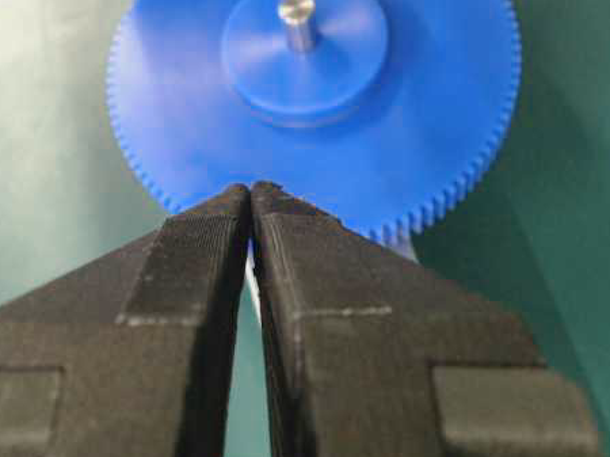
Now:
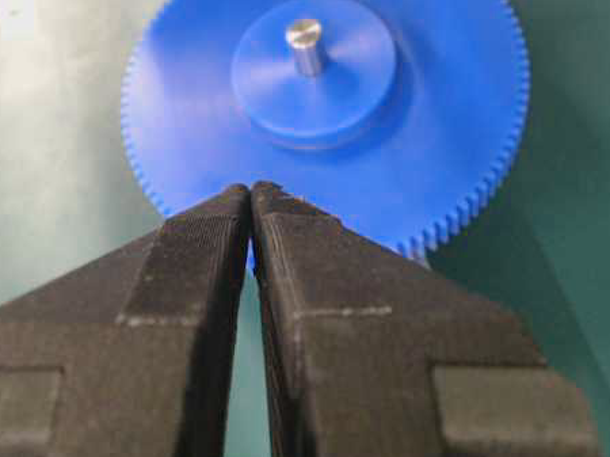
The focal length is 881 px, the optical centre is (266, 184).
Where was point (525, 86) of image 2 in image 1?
[516, 71]
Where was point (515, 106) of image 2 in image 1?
[505, 91]
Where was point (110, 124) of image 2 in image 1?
[94, 93]
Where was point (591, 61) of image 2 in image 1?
[582, 49]
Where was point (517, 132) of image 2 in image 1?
[506, 117]
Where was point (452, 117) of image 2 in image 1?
[442, 100]
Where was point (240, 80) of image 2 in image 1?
[230, 55]
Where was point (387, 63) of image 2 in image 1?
[379, 41]
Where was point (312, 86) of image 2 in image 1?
[302, 62]
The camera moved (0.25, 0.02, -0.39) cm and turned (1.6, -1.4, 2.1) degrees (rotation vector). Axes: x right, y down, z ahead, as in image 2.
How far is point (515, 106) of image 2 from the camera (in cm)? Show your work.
Same point in image 1: (505, 91)
Lens distortion: small
With the camera's turn undone = (505, 91) rotated by (-1.6, 1.4, -2.1) degrees = (524, 106)
Parallax in x = 524 - 515 = 9 px, too small to triangulate
Depth by eye: about 29.7 cm
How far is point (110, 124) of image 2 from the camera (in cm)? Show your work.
Same point in image 1: (94, 93)
Lens distortion: small
With the camera's turn undone = (94, 93) rotated by (-1.6, 1.4, -2.1) degrees = (114, 124)
Parallax in x = 114 - 110 = 4 px, too small to triangulate
Depth by eye: about 39.1 cm
